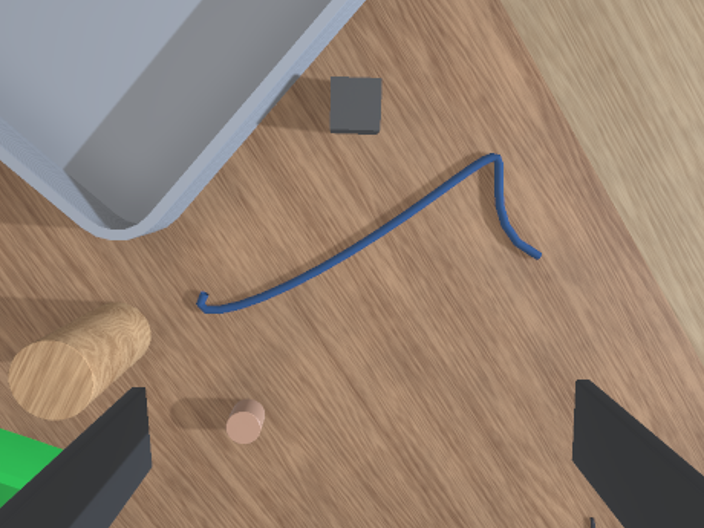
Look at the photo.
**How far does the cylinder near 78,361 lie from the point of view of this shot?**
From where the picture was taken, the cylinder near 78,361 is about 27 cm away.

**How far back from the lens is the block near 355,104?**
The block near 355,104 is at a depth of 30 cm.

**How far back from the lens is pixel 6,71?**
Along the camera's viewing axis, pixel 6,71 is 32 cm out.

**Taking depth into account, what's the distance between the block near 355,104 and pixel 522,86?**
Pixel 522,86 lies at a distance from the block near 355,104 of about 12 cm.

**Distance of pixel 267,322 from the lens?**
Measured from the camera, pixel 267,322 is 36 cm away.

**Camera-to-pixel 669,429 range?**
From the lens, pixel 669,429 is about 38 cm away.

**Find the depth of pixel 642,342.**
From the lens, pixel 642,342 is about 36 cm away.

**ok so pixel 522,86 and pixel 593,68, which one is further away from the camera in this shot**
Comparing pixel 522,86 with pixel 593,68, the object at greater depth is pixel 593,68.

